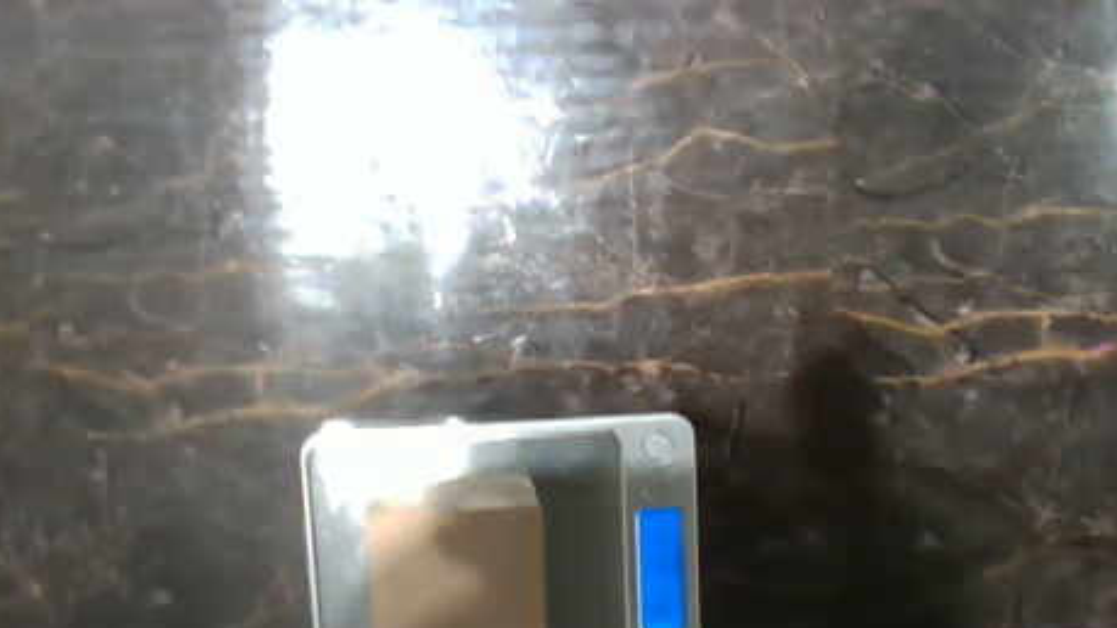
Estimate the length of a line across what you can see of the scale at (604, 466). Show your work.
Real span ≈ 12.7 cm
Edges: (313, 585), (697, 575)
Apparent span = √((697 − 313)² + (585 − 575)²) = 384 px
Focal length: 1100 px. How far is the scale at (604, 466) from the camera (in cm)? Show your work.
Depth = focal length × real span / apparent span = 1100 × 12.7 / 384 = 36.4 cm
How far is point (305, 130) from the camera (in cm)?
34.4
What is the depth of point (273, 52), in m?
0.340
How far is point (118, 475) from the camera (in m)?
0.359
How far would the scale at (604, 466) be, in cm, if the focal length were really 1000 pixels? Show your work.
Depth = focal length × real span / apparent span = 1000 × 12.7 / 384 = 33.1 cm
